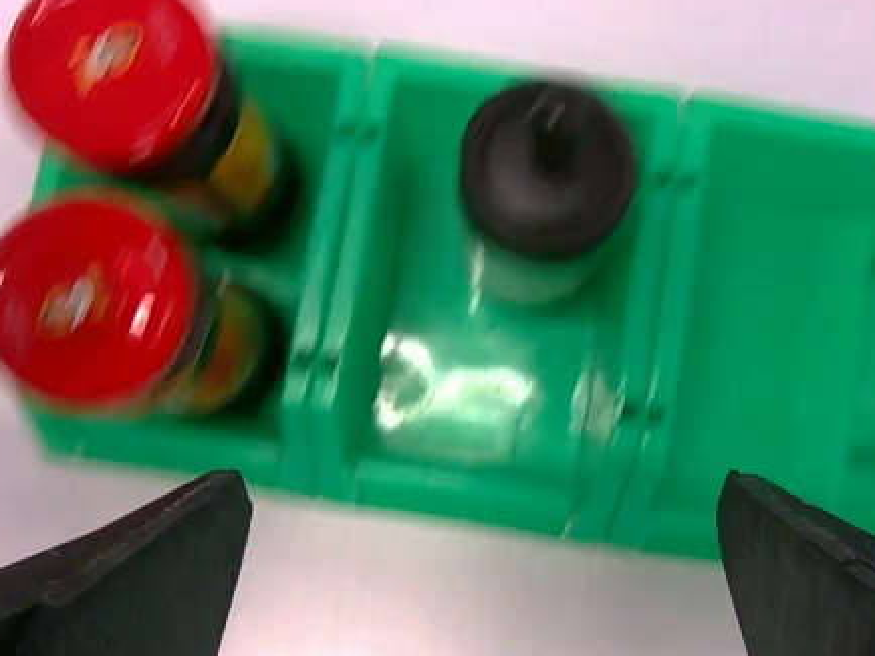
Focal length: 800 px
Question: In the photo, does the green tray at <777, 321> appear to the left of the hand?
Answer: No.

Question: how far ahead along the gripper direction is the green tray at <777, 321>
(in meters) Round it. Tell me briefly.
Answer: 0.18 metres or so.

